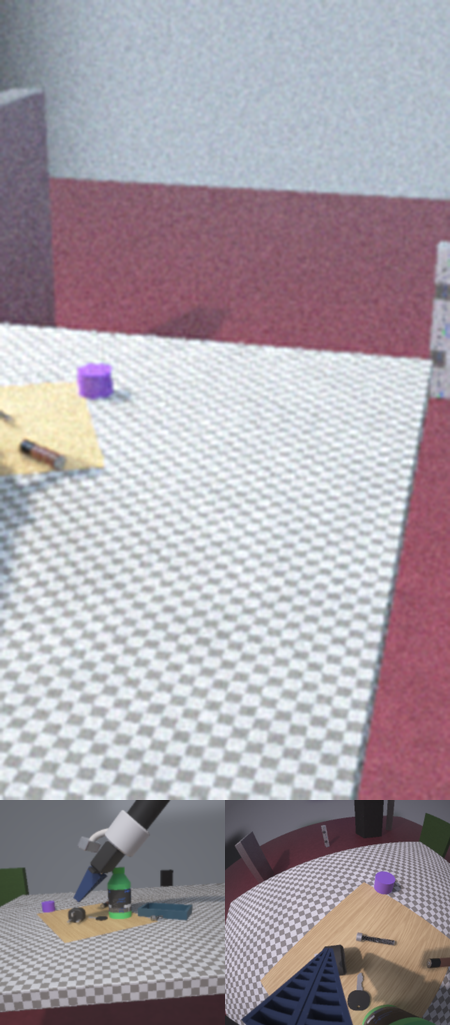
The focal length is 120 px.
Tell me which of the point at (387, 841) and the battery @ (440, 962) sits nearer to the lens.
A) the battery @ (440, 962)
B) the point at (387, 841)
A)

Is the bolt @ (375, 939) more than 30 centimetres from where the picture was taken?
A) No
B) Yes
A)

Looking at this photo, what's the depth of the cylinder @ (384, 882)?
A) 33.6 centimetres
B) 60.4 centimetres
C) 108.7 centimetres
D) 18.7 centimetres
D)

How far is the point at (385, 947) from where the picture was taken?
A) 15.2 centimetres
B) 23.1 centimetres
A)

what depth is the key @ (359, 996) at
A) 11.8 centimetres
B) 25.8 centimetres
A)

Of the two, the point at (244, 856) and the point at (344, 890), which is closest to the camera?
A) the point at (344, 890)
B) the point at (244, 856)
A)

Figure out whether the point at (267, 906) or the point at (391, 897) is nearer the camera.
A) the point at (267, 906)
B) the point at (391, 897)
B)

